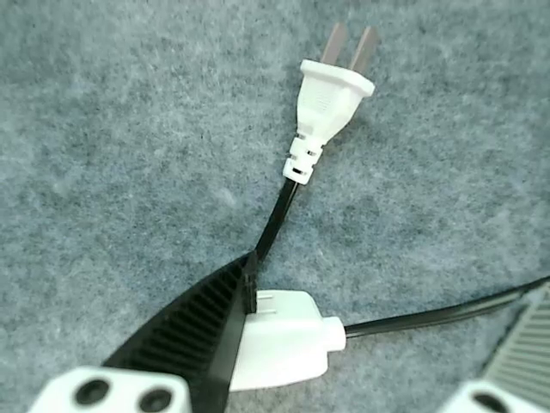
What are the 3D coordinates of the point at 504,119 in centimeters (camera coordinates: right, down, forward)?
(7.8, -2.9, 13.2)

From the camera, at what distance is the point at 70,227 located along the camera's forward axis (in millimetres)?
145

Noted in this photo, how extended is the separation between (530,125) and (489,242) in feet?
0.137

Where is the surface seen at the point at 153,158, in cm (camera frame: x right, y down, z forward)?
(-4.4, -1.7, 14.1)

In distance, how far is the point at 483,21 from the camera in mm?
130

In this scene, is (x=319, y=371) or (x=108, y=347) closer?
(x=319, y=371)

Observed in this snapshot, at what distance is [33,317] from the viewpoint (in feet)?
0.486

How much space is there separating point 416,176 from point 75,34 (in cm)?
13.2

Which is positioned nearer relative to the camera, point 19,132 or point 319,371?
point 319,371

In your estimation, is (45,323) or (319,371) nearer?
(319,371)

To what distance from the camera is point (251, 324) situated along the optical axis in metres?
0.114

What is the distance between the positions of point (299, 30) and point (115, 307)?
120mm

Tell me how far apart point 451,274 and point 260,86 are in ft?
0.308

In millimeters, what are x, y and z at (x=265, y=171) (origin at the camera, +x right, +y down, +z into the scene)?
(-3, -12, 139)

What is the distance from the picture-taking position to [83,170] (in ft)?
0.471

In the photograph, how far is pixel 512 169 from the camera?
13.2 centimetres

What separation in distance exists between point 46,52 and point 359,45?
0.371 feet

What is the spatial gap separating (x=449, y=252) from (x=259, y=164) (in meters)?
0.073

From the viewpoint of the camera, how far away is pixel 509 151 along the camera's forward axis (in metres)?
0.132

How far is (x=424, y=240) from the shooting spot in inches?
5.35

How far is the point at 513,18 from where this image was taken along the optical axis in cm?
13.0
